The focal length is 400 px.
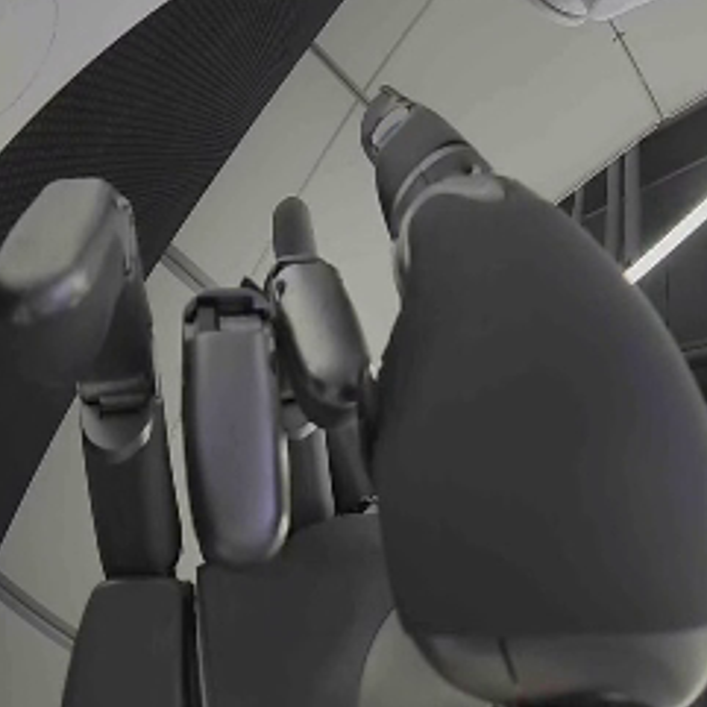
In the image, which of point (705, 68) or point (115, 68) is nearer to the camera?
point (115, 68)

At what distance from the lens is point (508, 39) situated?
1271 mm

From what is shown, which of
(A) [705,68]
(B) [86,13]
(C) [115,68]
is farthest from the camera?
(A) [705,68]

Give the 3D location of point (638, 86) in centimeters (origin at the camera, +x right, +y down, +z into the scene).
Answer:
(114.3, -83.9, 118.1)

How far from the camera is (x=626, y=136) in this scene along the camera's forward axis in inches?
51.01

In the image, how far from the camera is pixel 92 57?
20.0 cm

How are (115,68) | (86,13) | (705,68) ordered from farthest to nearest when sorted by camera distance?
(705,68) → (115,68) → (86,13)

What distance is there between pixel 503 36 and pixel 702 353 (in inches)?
77.29

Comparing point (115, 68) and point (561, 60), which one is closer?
point (115, 68)

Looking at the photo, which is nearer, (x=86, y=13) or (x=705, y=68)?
(x=86, y=13)

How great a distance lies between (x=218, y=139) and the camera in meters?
0.73

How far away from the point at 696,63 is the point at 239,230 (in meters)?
1.86

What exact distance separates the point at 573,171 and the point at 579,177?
42 mm

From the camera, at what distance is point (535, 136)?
1.43m

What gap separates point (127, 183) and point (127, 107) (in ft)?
0.41

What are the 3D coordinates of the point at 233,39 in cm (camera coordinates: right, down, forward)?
(-16.9, -32.6, 45.0)

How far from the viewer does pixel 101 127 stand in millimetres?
281

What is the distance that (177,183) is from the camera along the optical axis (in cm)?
64.2

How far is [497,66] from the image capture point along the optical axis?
52.60 inches

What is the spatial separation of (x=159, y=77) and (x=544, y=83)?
1.51 m

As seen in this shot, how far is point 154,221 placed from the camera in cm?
62.8

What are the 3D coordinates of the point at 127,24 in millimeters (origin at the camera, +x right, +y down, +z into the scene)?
(-164, -174, 214)

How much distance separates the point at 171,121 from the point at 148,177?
0.07m
